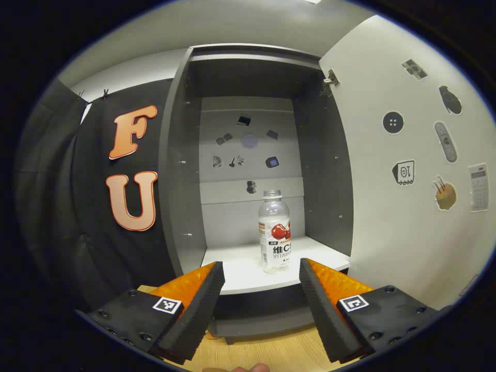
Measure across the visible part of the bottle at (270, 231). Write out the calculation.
True size ≈ 6.0 cm
Opposite edges: (259, 232), (290, 230)
Apparent size = √((290 - 259)² + (232 - 230)²) = 31 px
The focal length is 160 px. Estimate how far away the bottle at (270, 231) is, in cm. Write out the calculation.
Depth = focal length · true size / apparent size = 160 · 6.0 / 31 = 31.0 cm
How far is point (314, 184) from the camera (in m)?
0.482
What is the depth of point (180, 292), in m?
0.083
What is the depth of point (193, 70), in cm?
31.2
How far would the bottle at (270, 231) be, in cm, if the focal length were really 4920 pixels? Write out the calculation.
Depth = focal length · true size / apparent size = 4920 · 6.0 / 31 = 952.3 cm
